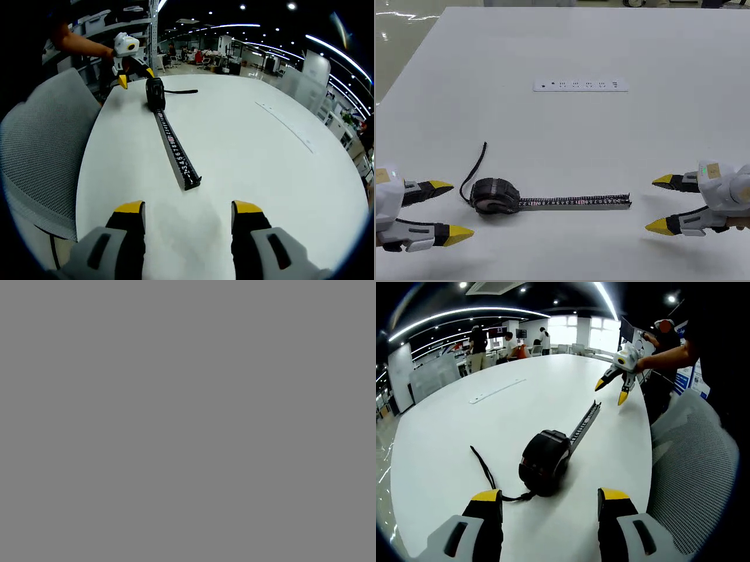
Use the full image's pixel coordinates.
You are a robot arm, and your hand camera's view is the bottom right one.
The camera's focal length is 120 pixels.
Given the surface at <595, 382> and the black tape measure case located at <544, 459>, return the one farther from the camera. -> The surface at <595, 382>.
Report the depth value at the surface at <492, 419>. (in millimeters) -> 316 mm.
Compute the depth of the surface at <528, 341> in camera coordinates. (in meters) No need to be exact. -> 4.98 m.
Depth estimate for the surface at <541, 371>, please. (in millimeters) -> 720 mm.
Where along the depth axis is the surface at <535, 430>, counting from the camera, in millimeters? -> 291 mm.
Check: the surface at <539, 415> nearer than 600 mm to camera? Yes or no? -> Yes.
